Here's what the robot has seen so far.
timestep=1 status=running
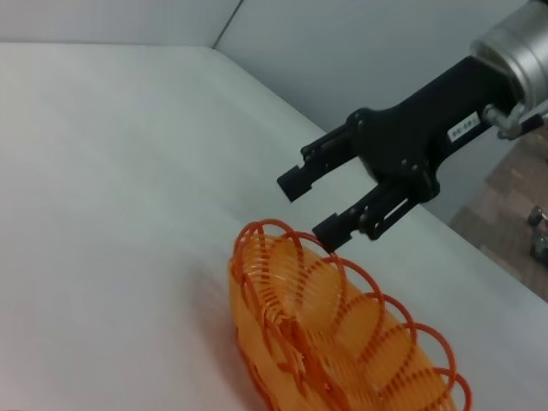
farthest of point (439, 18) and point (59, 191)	Point (439, 18)
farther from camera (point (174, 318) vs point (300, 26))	Point (300, 26)
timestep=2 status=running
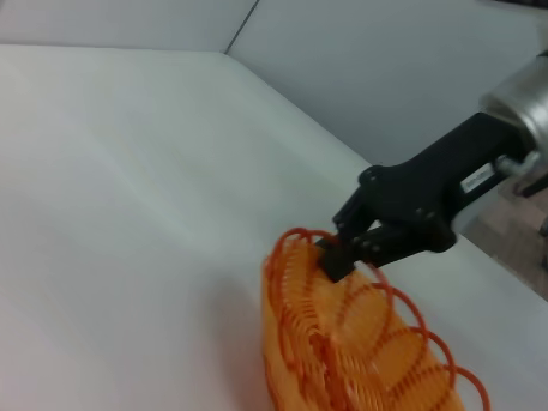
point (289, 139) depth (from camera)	736 mm
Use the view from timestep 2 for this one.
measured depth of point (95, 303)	360 mm
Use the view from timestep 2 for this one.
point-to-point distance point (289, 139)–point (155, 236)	320 mm
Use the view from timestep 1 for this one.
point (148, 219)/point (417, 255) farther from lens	Point (417, 255)
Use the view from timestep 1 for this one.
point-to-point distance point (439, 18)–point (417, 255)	269 mm
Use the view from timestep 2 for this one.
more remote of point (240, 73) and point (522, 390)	Point (240, 73)
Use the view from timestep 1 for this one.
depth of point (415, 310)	578 mm
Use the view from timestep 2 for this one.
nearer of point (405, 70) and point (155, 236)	Point (155, 236)
